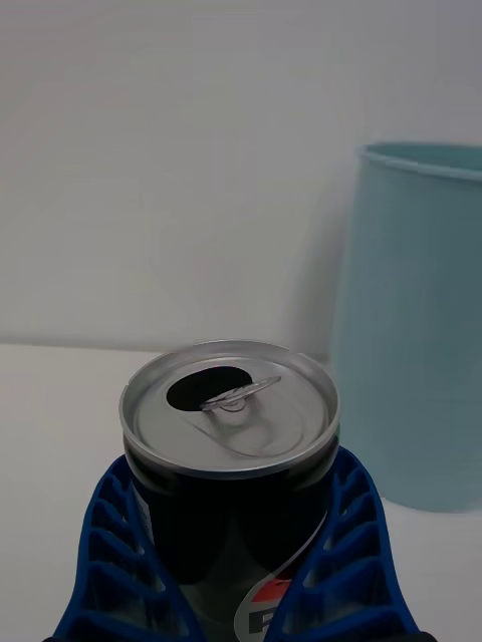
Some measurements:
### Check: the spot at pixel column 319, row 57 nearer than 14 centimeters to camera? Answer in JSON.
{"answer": false}

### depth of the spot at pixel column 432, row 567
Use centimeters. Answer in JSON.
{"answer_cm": 24.5}

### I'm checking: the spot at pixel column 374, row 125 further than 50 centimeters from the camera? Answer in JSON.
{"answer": false}

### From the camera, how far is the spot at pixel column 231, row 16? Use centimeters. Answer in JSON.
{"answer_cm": 29.4}

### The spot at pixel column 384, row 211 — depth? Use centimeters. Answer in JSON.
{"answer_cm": 21.2}

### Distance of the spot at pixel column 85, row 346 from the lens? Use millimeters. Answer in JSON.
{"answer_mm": 442}

